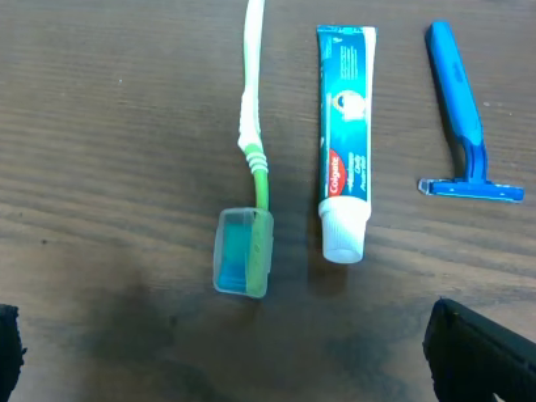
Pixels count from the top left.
> Would sliding the blue razor near (463, 109) rightward in the image start closing the horizontal gap to the green toothbrush near (252, 135)? Answer in JSON.
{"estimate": "no"}
> If the image were rotated by four quarter turns, would the blue razor near (463, 109) sit on the right or left? Answer in JSON.
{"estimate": "right"}
> Judged from the camera's view, is the sentence 'the toothpaste tube near (345, 135) is not on the gripper's left' false or true? Answer in JSON.
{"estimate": "true"}
> If columns are counted from the image's left edge, is the green toothbrush near (252, 135)'s column number minus the toothpaste tube near (345, 135)'s positive or negative? Answer in JSON.
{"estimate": "negative"}
